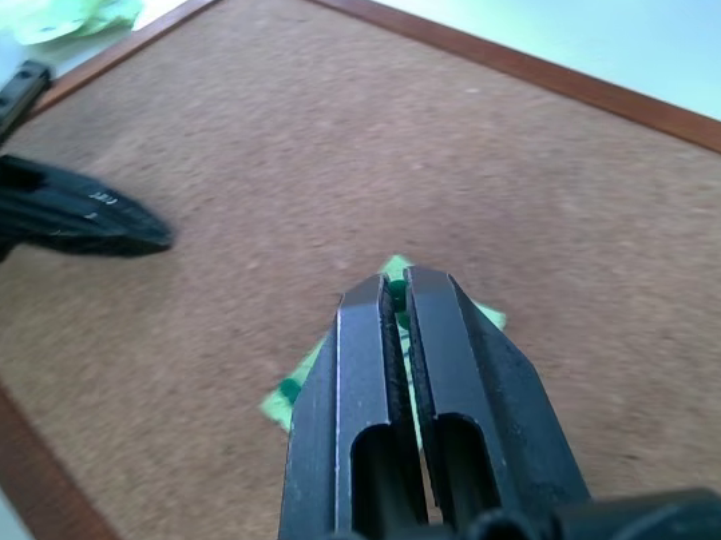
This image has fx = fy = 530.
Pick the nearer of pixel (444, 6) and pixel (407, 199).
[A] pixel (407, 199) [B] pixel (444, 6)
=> A
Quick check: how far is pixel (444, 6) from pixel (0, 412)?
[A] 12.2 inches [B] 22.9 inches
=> A
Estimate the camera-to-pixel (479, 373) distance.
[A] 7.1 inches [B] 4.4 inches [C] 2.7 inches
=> C
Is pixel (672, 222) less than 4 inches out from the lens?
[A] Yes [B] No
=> B
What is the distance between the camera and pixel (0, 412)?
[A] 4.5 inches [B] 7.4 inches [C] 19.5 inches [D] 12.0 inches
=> B
